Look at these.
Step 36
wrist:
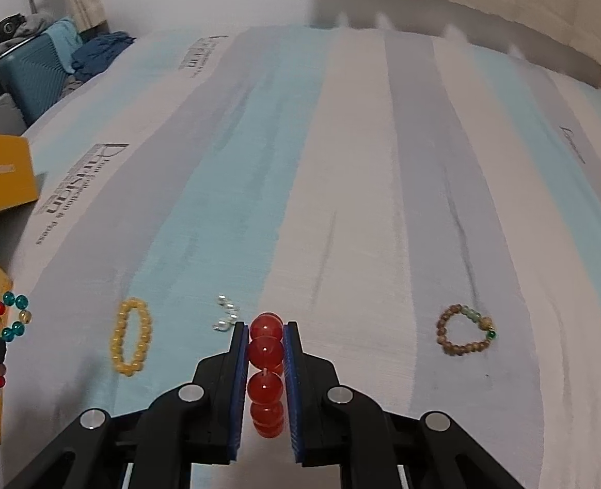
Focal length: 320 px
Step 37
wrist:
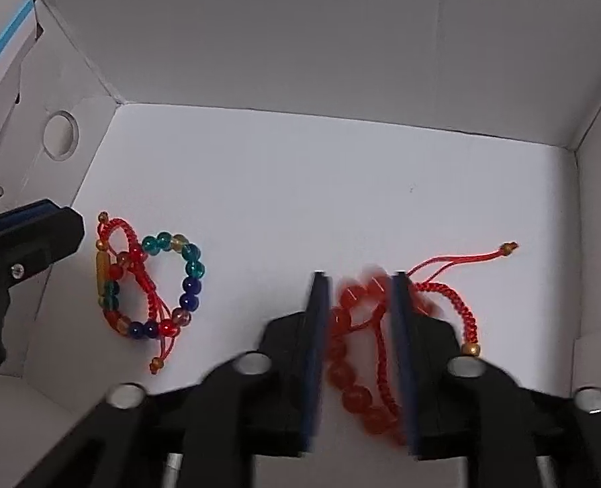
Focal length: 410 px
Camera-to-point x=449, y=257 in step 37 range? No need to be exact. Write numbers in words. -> one hundred ninety-nine millimetres
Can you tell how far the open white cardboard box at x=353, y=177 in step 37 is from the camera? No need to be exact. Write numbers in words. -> two hundred twenty-six millimetres
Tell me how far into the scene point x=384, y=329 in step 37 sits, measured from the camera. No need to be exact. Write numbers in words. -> one hundred ninety millimetres
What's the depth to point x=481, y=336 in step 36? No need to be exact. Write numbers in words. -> two hundred sixty millimetres
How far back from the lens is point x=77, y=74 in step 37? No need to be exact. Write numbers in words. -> two hundred forty-two millimetres
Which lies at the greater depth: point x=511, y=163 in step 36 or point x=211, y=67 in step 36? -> point x=211, y=67 in step 36
